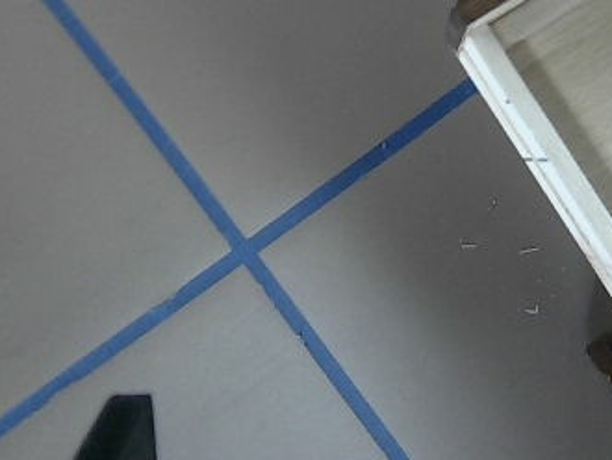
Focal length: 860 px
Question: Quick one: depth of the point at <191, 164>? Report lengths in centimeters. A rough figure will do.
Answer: 49cm or so.

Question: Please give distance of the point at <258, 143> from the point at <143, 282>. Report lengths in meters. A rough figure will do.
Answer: Approximately 0.10m.

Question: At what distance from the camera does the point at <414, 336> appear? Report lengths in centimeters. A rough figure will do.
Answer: Estimated at 49cm.

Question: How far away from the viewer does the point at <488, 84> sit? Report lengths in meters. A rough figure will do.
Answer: The point at <488, 84> sits about 0.34m away.

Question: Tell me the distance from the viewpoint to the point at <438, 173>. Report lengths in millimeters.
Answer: 482mm.

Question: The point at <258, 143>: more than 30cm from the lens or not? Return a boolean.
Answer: True

